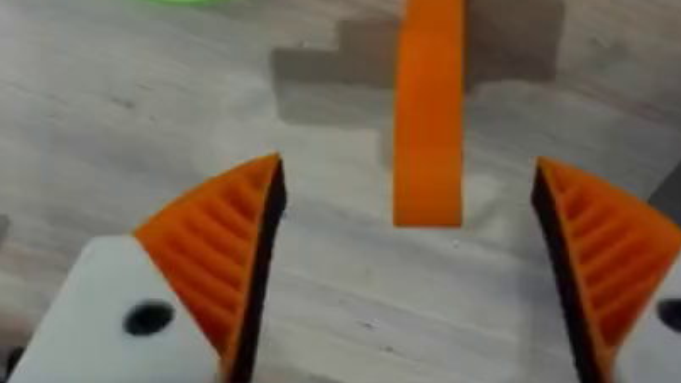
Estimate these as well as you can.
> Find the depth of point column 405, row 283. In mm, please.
318 mm
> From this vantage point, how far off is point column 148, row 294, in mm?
158 mm
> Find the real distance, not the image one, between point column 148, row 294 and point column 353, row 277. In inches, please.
6.8 in
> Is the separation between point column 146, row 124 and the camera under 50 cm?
yes
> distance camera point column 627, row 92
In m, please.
0.235 m
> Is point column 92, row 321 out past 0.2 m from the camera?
no
